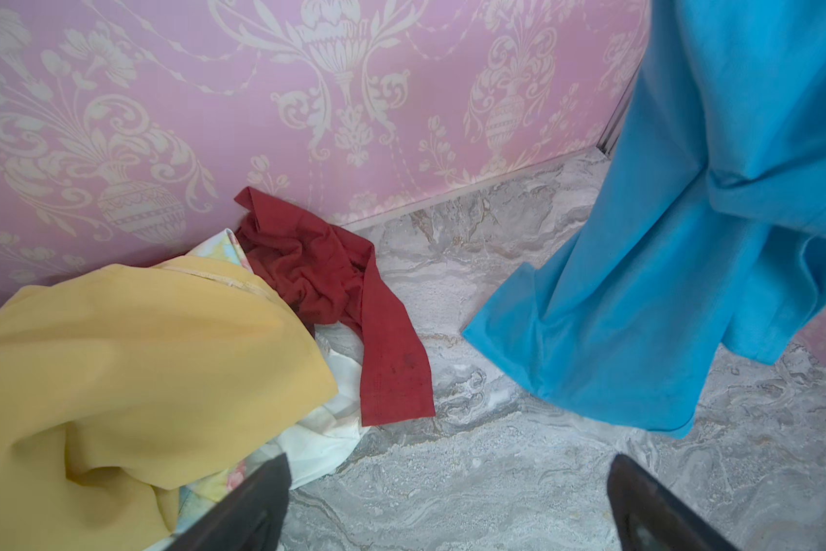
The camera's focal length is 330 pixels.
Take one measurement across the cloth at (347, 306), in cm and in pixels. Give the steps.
True span ≈ 36.5 cm
Opposite edges: (268, 195), (426, 416)
Apparent span = √((426 - 268)² + (416 - 195)²) = 272 px
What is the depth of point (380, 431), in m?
0.42
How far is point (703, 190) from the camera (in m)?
0.21
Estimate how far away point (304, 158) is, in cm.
47.0
